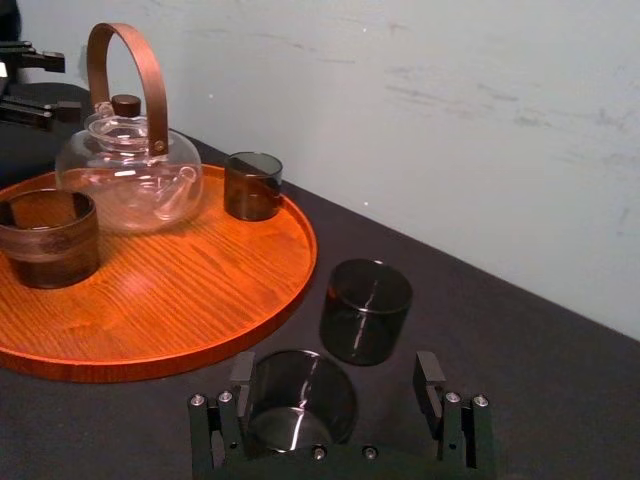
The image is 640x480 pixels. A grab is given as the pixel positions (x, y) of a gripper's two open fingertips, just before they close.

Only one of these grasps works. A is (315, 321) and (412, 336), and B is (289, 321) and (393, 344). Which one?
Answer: A

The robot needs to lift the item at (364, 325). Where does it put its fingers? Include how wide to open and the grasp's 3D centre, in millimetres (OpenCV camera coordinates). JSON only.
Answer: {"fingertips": [[312, 295], [414, 329]], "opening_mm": 88, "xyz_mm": [33, 55, 326]}

